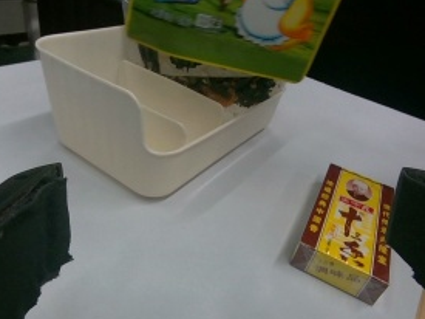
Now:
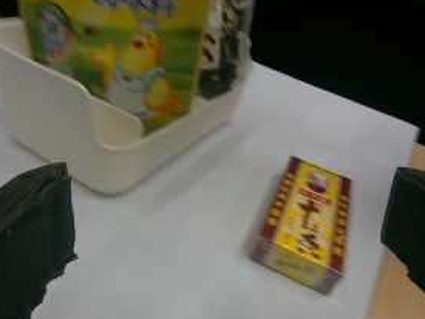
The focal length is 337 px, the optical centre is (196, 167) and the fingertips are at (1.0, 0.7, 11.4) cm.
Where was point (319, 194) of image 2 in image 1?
[360, 202]
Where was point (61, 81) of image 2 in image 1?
[111, 89]
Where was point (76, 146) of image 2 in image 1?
[123, 151]
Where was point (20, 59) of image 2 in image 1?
[73, 69]
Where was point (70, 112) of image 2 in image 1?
[121, 118]
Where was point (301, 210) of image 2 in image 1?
[343, 218]
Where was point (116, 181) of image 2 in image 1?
[161, 186]
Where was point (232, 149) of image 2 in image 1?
[270, 156]
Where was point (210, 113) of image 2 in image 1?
[248, 121]
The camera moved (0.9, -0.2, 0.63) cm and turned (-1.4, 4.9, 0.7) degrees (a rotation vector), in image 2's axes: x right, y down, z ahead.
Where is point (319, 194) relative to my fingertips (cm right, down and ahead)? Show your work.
Match in image 1: (360, 202)
Lens distortion: small
Without the rotation = (360, 202) rotated by (1.4, -4.9, -0.7) degrees = (326, 191)
Disparity in x = 326 - 319 = 7 px, too small to triangulate
Depth ≈ 27.4 cm
Right of the camera = (x - centre x) · depth / focal length = (319 - 196) · 27.4 / 337 = 10.0 cm
Down from the camera = (y - centre y) · depth / focal length = (194 - 167) · 27.4 / 337 = 2.2 cm
Offset = (right, down, depth) - fingertips = (10.0, 2.2, 27.4) - (1.0, 0.7, 11.4) = (9.0, 1.5, 16.0) cm
Would the fingertips close on that exact spot? no
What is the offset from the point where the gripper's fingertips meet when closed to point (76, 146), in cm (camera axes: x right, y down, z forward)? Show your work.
Match in image 1: (123, 151)
Lens distortion: small
Without the rotation = (123, 151) rotated by (1.4, -4.9, -0.7) degrees = (92, 143)
Disparity in x = 92 - 76 = 16 px
Pixels from centre = 92 - 196 = -104 px
Depth = (focal length · move right - pixels from centre · move ahead) / disparity = (337 · 0.9 - (-104) · 0.63) / 16 = (303.3 - (-65.52)) / 16 = 368.82 / 16 = 23.1 cm
Right of the camera = (x - centre x) · depth / focal length = (76 - 196) · 23.1 / 337 = -8.2 cm
Down from the camera = (y - centre y) · depth / focal length = (146 - 167) · 23.1 / 337 = -1.4 cm
Offset = (right, down, depth) - fingertips = (-8.2, -1.4, 23.1) - (1.0, 0.7, 11.4) = (-9.2, -2.1, 11.7) cm
Would the fingertips close on that exact spot? no
